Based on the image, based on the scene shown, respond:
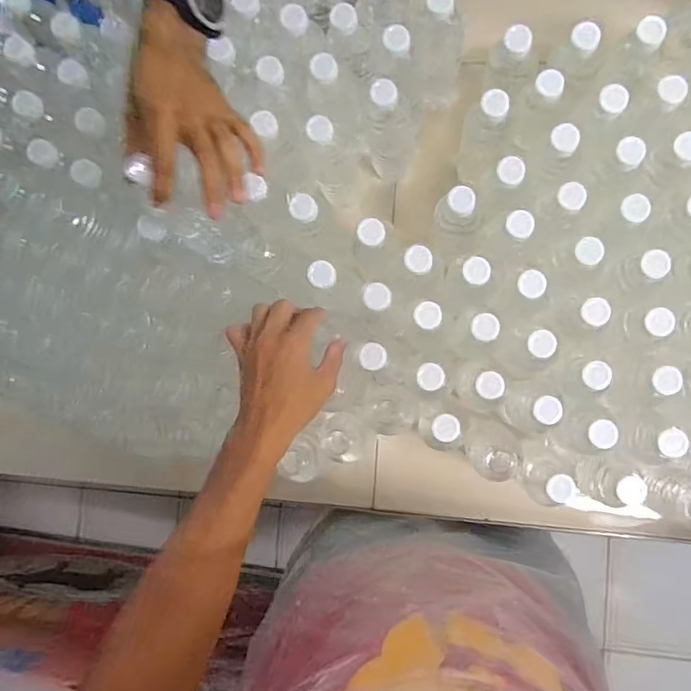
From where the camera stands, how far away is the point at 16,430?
0.79 m

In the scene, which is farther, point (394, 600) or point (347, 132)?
point (347, 132)

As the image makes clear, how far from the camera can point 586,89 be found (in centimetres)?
52.4

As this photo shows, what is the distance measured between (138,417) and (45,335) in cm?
14.3

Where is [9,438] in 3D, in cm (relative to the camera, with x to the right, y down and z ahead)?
(-49.2, 13.9, 78.8)

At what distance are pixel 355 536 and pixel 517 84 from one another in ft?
1.75

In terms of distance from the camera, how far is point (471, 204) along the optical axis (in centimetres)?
50.8

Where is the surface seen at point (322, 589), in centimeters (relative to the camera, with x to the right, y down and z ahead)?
(-2.0, 22.1, 45.9)

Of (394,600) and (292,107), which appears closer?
(394,600)

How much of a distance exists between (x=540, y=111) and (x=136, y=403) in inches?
20.81

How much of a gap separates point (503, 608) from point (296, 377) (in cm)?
26.0

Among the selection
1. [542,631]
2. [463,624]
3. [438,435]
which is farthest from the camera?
[438,435]

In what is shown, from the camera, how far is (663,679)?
1434mm

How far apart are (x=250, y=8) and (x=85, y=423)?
0.48 metres

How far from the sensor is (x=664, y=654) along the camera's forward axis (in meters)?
1.44

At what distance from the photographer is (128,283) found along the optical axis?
56.8 cm

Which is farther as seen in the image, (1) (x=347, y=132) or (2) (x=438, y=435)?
(1) (x=347, y=132)

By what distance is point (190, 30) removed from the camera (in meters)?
0.46

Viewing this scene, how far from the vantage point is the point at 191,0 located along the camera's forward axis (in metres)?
0.44

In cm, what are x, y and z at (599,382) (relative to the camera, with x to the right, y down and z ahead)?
(23.8, 3.5, 46.9)

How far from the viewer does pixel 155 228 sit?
568 millimetres

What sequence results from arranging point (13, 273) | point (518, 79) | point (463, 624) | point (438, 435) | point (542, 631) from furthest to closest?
point (13, 273) > point (518, 79) > point (438, 435) > point (542, 631) > point (463, 624)

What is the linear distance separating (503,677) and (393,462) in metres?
0.36
